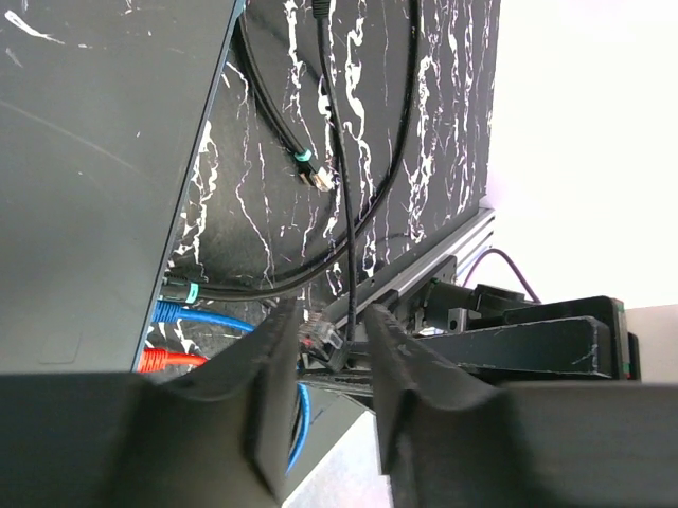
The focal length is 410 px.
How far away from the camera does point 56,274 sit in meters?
0.155

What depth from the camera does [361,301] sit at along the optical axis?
439mm

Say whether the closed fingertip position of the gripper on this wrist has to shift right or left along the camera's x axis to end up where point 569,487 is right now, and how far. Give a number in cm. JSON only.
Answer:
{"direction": "right", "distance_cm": 1.8}

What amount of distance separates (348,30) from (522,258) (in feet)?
1.966

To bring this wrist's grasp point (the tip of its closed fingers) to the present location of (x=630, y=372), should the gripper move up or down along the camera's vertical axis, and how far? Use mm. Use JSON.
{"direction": "down", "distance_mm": 26}

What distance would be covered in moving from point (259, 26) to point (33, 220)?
0.614ft

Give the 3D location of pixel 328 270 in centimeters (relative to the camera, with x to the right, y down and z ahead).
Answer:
(-1.1, 1.1, 37.8)

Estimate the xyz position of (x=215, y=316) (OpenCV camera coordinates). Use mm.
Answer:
(-77, 37, 255)

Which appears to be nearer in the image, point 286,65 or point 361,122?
point 286,65

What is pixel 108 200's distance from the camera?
166 mm

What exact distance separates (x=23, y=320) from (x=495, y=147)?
2.389ft

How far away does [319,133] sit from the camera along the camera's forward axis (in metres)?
0.330

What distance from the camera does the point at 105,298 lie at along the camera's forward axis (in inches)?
6.79

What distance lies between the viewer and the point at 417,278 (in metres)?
0.528

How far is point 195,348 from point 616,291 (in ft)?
2.372

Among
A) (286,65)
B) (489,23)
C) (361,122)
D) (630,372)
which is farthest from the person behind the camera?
(489,23)

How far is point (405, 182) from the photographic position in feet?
1.529

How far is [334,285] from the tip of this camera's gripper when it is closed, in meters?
0.240

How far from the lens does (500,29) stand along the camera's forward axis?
0.630m

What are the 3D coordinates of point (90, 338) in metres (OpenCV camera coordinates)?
(-0.104, 0.033, 0.170)

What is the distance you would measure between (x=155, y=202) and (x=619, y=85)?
2.241ft

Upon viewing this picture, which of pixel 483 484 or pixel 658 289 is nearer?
pixel 483 484

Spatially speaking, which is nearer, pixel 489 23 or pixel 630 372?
pixel 630 372

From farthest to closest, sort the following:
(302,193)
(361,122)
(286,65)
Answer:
(361,122)
(302,193)
(286,65)

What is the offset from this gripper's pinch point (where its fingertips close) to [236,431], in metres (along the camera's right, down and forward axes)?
(-0.010, 0.001, -0.101)

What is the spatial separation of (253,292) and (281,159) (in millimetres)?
99

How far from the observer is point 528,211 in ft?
2.444
